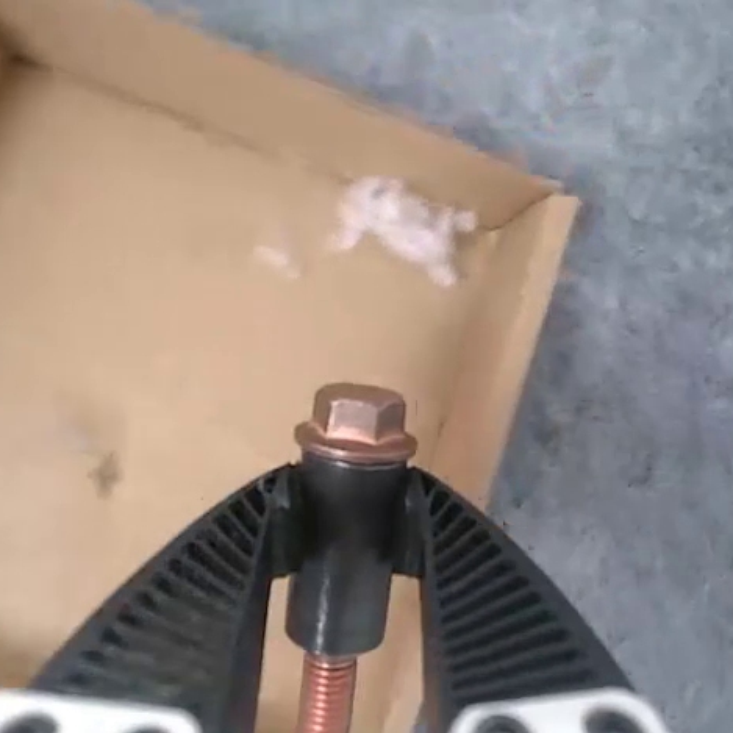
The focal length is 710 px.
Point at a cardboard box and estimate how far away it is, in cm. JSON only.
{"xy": [99, 363], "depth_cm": 23.8}
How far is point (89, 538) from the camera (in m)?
0.234
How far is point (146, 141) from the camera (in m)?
0.244
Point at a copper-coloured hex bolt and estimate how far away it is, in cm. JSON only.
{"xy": [355, 425], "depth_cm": 11.9}
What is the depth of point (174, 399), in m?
0.239
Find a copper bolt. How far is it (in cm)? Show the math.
Pixel: (321, 715)
Edge pixels: (301, 701), (352, 706)
Size in the image = sqrt((352 - 301)**2 + (706 - 701)**2) = 51 px
True size ~ 1.0 cm
Distance from the camera = focal length * true size / size in the image = 710 * 1.0 / 51 = 13.9 cm
